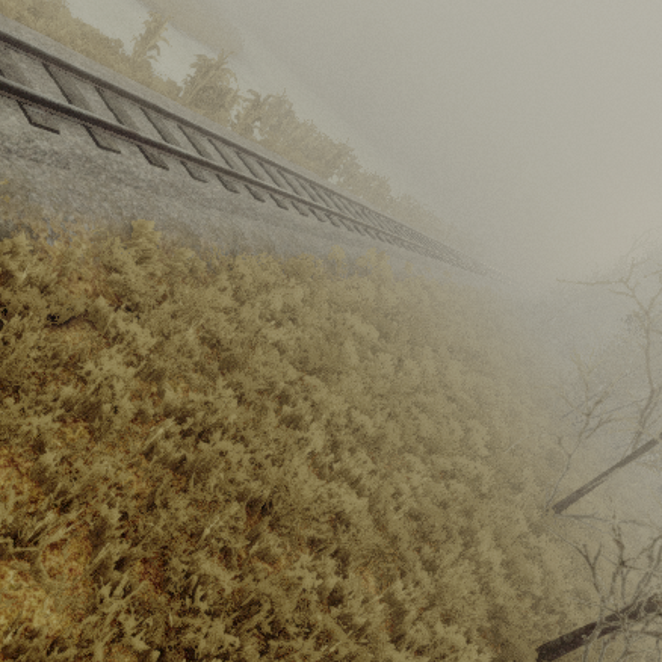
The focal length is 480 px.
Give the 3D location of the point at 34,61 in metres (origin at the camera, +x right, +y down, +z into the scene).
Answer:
(-4.64, -4.23, 7.13)

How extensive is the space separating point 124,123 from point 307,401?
5.61 m

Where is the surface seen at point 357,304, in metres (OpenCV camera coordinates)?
(0.61, -0.66, 11.40)

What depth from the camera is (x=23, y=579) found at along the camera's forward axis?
11.2 ft

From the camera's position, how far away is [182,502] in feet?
12.9

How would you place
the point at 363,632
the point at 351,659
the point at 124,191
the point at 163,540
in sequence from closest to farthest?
the point at 163,540 → the point at 351,659 → the point at 363,632 → the point at 124,191

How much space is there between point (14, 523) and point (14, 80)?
5.90 metres

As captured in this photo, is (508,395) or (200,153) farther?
(508,395)

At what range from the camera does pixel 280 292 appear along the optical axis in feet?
28.6

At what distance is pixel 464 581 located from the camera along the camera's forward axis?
6259 millimetres

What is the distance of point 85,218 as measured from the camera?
19.0 ft

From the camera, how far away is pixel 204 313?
21.6 ft

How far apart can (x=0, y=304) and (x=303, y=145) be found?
17.8 meters

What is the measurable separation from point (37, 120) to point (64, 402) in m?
3.99

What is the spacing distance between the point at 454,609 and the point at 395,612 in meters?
0.87

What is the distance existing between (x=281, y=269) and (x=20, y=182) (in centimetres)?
520

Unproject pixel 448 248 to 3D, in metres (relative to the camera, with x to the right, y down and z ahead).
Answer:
(7.79, -5.61, 32.19)

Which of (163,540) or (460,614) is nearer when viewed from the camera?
(163,540)

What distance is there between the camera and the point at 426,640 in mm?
5491

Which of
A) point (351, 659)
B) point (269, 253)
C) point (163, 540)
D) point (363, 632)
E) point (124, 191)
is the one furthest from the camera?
point (269, 253)

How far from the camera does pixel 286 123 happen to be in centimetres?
1925
